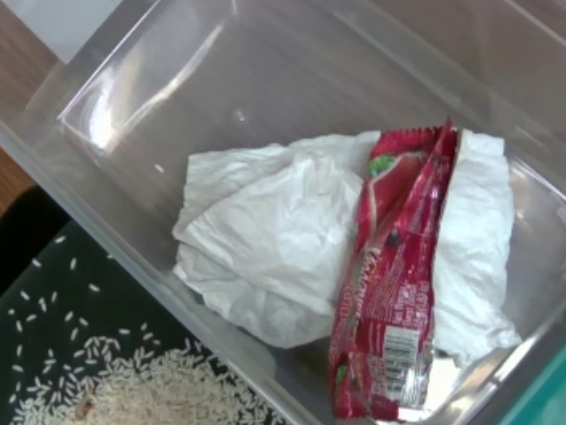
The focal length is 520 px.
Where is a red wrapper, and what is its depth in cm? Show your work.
Pixel: (380, 348)
Opposite edges: (373, 417), (407, 130)
Apparent size = √((407 - 373)² + (417 - 130)²) = 289 px
Real size ≈ 12.6 cm
Distance from the camera = focal length · real size / apparent size = 520 · 12.6 / 289 = 22.7 cm
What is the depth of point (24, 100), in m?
0.299
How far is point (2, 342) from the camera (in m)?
0.313
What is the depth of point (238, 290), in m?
0.233
